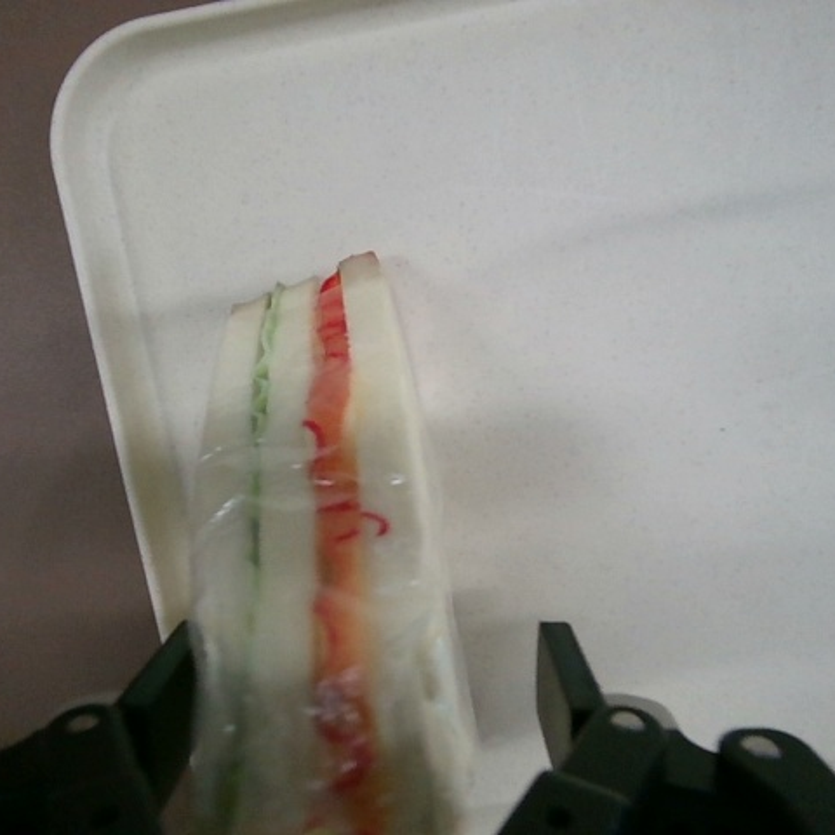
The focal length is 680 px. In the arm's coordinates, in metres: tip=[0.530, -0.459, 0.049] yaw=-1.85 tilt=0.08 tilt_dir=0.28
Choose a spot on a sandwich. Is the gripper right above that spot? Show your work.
Sandwich: pixel (326, 557)
Going straight down, the gripper lands at: (380, 642)
Error right in the image ≈ -0.007 m
Error up in the image ≈ 0.030 m
Image right, in the arm's axes = (cos(yaw), sin(yaw)) = (cos(-1.85), sin(-1.85)) = (-0.276, -0.961)
Image up, in the arm's axes = (-sin(yaw), cos(yaw)) = (0.961, -0.276)
Move = error right * image right + error up * image up = -0.007 * (-0.276, -0.961) + 0.030 * (0.961, -0.276) = (0.031, -0.002) m
Target = tip + move = (0.530, -0.459) + (0.031, -0.002) = (0.561, -0.461) m
Length of the move = sqrt(0.031^2 + (-0.002)^2) = 0.031 m
Lined up (within 0.02 m)? 0.031 >= 0.02, so no
